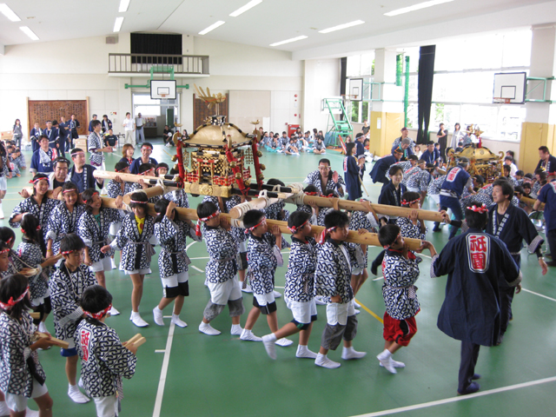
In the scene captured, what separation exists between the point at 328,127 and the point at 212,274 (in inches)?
1006

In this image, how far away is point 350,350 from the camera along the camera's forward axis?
516 cm

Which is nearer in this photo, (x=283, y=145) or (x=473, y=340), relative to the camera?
(x=473, y=340)

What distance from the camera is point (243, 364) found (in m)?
5.07

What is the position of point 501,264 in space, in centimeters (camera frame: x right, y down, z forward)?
(203, 51, 433)

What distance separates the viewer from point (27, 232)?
5.19 metres

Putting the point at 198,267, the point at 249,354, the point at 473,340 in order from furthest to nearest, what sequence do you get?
the point at 198,267 → the point at 249,354 → the point at 473,340

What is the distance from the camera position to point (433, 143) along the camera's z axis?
44.5ft

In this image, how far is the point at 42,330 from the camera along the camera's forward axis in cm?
548

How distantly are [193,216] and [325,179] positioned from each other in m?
3.08

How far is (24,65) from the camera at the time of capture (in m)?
25.0

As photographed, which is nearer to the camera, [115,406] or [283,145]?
[115,406]

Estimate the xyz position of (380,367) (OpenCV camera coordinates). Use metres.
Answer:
(1.08, 1.67, 5.03)

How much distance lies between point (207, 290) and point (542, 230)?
7570 mm

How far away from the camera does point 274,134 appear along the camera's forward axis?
91.9ft

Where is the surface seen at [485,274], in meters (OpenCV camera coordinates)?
(1.85, 0.59, 4.27)

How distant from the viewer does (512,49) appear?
1794 cm

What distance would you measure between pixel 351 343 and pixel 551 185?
4849 millimetres

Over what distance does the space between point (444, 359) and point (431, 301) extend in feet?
5.36

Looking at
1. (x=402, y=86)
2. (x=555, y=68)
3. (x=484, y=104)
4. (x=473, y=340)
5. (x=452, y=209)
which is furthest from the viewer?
(x=402, y=86)

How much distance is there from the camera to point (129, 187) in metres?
7.72

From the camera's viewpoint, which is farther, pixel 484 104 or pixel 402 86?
pixel 402 86

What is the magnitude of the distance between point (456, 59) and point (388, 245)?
18.6 m
